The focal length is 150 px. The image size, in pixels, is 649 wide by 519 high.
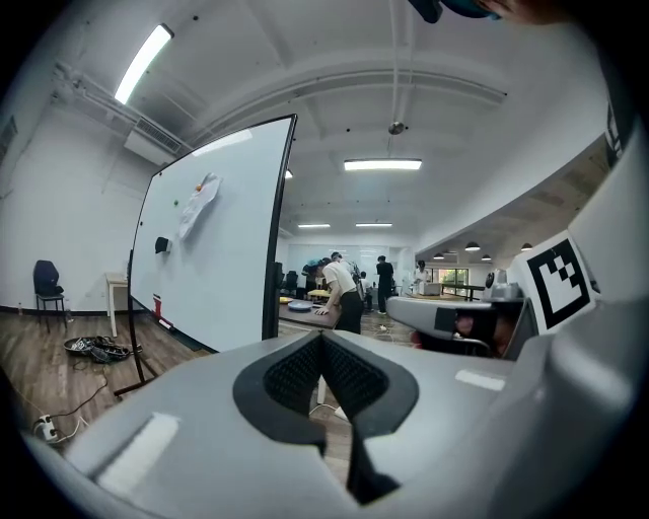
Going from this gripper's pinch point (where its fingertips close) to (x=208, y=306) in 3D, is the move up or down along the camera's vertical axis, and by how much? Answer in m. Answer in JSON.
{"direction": "down", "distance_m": 0.113}

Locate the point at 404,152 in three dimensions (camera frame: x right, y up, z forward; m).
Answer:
(1.713, 2.209, 2.632)

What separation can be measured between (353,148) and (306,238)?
12.966ft

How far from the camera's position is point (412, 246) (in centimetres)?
525.1

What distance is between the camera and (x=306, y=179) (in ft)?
13.253

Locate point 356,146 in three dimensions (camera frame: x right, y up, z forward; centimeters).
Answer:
(69.1, 227.2, 269.9)

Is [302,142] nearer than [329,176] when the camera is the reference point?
Yes

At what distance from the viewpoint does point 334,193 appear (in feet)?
15.413

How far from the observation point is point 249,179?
0.449 meters

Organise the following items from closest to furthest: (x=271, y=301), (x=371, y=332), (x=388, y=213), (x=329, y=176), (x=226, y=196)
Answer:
(x=271, y=301), (x=226, y=196), (x=371, y=332), (x=329, y=176), (x=388, y=213)

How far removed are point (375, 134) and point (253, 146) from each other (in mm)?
2912

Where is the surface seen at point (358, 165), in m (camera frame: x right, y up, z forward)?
(0.564, 1.447, 2.175)

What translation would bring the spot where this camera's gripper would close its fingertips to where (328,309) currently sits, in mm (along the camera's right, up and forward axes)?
(46, -477, 1384)

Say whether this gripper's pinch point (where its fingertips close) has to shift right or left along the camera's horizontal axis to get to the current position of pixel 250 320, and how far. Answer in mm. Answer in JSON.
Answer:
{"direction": "left", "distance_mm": 210}

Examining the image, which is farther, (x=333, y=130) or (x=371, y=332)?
(x=371, y=332)

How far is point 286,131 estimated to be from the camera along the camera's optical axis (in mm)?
450

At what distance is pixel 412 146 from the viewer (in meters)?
2.420

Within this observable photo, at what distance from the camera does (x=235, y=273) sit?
41.7 cm

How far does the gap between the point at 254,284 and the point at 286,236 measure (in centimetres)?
622.0

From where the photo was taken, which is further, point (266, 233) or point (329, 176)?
point (329, 176)

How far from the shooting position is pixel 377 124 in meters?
2.083

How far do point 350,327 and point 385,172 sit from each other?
3684 millimetres

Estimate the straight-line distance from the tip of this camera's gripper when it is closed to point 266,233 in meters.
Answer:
0.361

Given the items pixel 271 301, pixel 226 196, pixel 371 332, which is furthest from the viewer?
pixel 371 332

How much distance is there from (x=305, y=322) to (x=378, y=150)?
342.5cm

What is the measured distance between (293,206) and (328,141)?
3461mm

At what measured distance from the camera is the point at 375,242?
5557 mm
